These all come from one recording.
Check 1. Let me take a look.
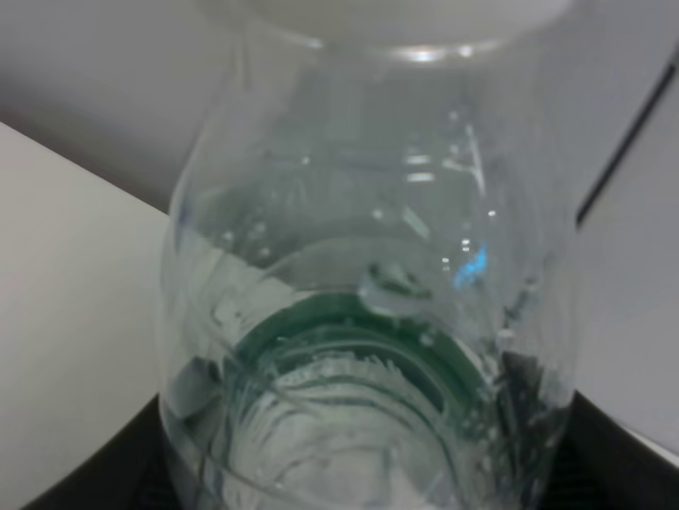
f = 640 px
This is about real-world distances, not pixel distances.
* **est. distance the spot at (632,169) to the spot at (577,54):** 0.05 meters
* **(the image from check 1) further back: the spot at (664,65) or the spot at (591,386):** the spot at (591,386)
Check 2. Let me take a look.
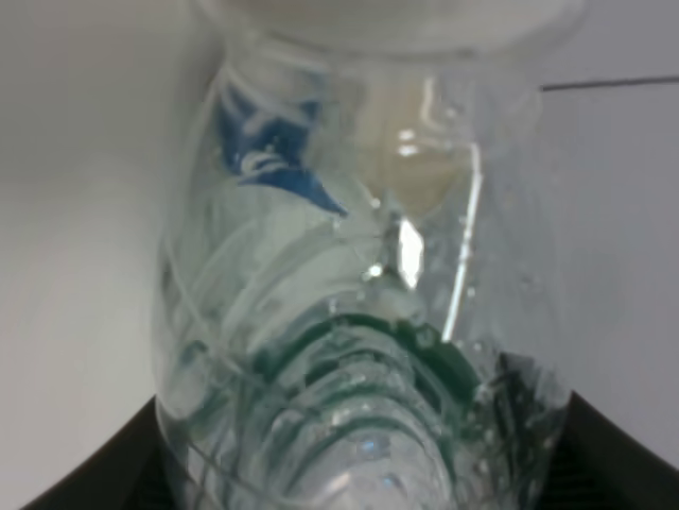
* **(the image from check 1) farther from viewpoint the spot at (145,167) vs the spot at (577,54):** the spot at (145,167)
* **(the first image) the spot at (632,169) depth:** 0.26 meters
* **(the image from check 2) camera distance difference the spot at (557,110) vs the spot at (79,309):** 0.05 meters
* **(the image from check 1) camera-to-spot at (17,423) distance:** 0.24 meters
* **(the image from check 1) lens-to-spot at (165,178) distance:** 0.36 meters
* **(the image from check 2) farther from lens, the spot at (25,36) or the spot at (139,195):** the spot at (139,195)
